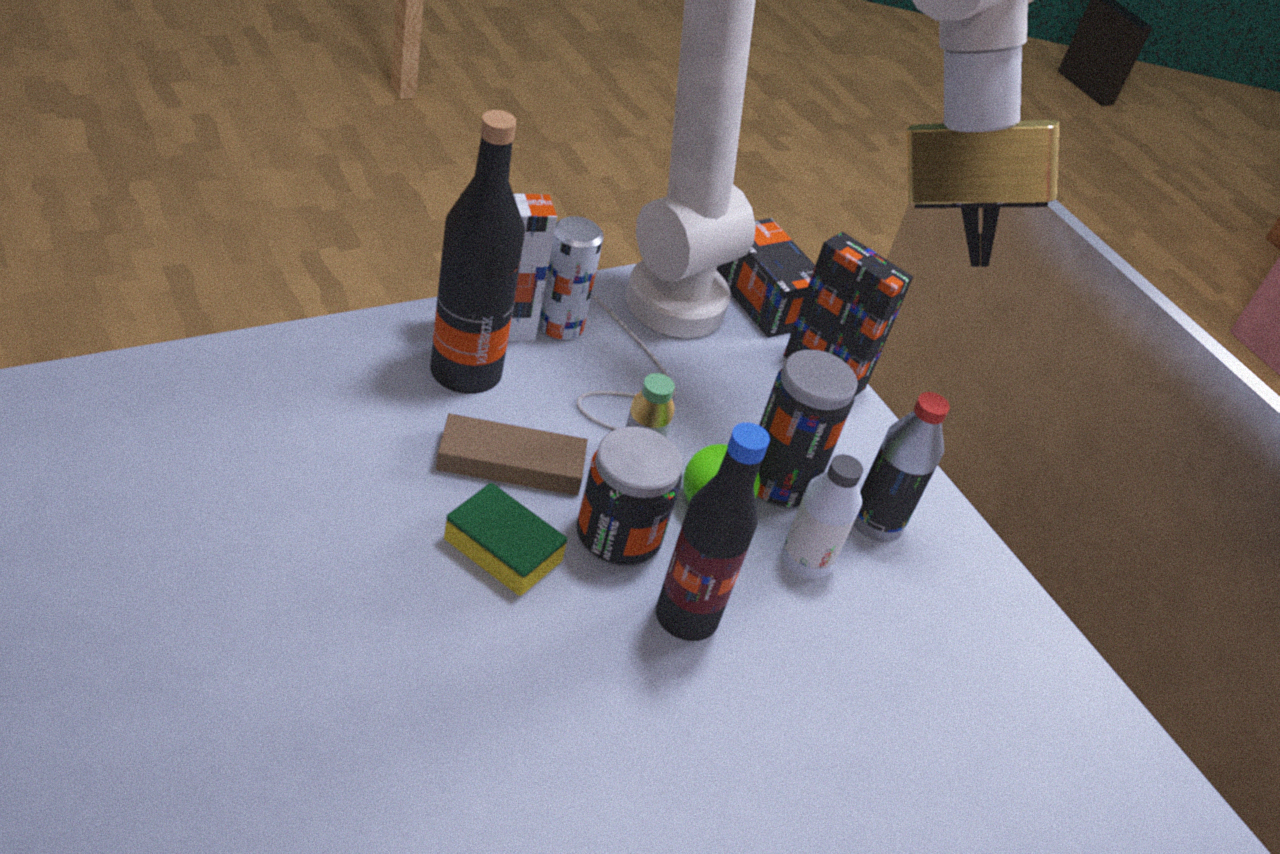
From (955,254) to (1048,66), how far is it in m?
2.61

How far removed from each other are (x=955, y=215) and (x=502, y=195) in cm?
71.6

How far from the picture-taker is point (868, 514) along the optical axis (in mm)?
1253

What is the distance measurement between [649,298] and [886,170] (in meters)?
2.04

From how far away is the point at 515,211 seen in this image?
1.19 meters

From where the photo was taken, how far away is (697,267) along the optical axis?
1373 mm

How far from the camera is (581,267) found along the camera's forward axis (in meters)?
1.32

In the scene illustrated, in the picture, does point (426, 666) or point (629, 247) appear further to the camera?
point (629, 247)

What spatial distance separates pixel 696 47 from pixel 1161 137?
9.621 ft

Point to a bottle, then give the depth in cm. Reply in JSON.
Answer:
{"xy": [713, 541], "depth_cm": 104.2}

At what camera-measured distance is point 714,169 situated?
132.7 centimetres

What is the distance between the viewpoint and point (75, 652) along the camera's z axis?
3.307 ft

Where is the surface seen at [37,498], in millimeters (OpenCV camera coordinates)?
(-526, 62, 1108)

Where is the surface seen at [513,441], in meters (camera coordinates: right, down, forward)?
(-0.123, 0.014, 1.234)

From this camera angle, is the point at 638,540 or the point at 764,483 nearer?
the point at 638,540

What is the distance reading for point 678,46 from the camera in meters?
3.57

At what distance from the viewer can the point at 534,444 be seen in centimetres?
123.7

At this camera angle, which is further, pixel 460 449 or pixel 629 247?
pixel 629 247
